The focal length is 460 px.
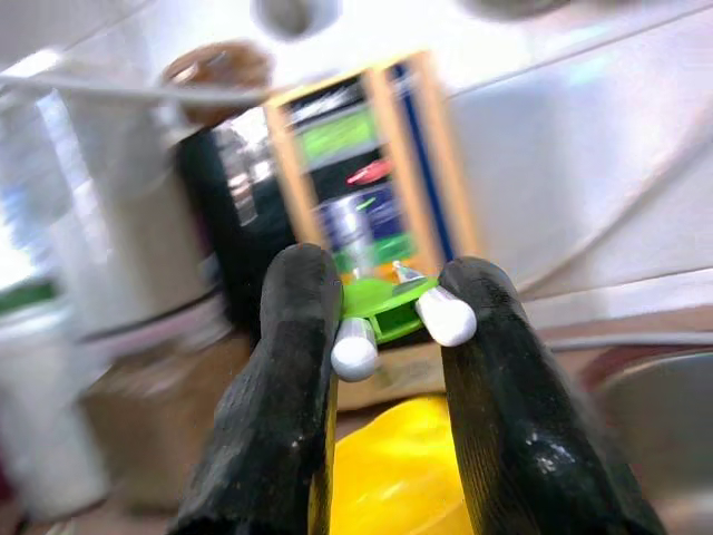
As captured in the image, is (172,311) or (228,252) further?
(228,252)

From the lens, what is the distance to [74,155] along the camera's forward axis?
0.341 m

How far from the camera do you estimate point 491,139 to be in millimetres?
481

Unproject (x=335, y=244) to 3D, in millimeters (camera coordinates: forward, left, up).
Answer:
(369, 20, 16)

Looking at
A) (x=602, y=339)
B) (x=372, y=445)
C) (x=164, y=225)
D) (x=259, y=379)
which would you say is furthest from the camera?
(x=602, y=339)

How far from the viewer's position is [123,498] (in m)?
0.348

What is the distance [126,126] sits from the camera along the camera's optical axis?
14.28 inches

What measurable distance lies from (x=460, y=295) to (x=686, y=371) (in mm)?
411

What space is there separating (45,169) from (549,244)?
18.48 inches

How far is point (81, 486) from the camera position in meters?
0.376

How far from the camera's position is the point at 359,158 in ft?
1.157

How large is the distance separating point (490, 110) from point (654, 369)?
296 mm

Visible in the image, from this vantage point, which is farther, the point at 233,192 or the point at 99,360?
the point at 233,192

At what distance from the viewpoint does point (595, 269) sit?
18.56 inches

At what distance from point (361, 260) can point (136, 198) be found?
187 millimetres

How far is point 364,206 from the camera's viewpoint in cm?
35.8

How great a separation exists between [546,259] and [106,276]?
1.379 ft

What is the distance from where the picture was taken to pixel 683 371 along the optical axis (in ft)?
1.262

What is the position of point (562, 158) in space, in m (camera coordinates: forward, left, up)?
(0.464, -0.211, 0.110)

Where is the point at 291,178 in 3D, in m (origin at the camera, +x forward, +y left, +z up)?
(0.371, 0.057, 0.071)

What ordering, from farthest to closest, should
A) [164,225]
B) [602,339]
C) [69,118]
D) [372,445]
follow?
[602,339], [164,225], [69,118], [372,445]

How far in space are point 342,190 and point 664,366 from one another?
0.319 m

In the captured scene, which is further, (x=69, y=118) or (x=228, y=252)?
(x=228, y=252)
